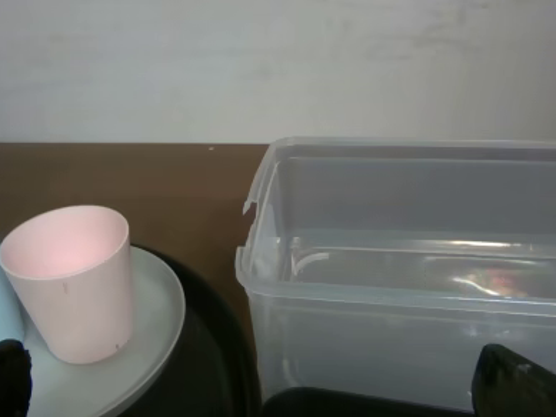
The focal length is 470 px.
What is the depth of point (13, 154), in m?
0.64
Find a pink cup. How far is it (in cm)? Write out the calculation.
Pixel: (63, 252)
Edges: (47, 213), (120, 347)
Size in the image = sqrt((120 - 47)^2 + (347 - 213)^2) = 153 px
Real size: about 9.6 cm
Depth = focal length * real size / size in the image = 470 * 9.6 / 153 = 29.5 cm
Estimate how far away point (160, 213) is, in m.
0.49
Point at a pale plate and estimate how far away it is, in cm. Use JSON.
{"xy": [83, 394], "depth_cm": 28.6}
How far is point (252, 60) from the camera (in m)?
0.58
